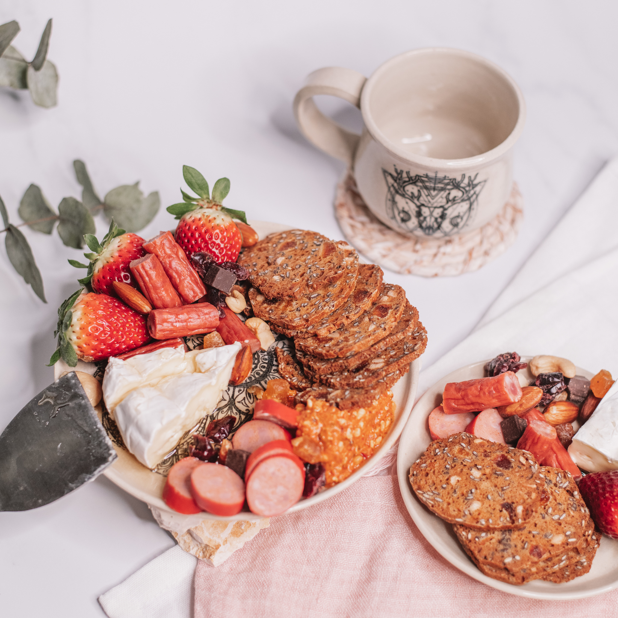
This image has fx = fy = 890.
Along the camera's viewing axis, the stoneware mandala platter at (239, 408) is 0.472m out.
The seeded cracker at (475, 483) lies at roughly 0.454m from the camera.
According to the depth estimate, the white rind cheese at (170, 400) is 0.444m from the camera.
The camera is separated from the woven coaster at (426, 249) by 0.584m.
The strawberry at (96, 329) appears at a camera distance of 0.458m.
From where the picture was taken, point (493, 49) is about 0.691m away.
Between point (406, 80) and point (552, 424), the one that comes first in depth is point (552, 424).
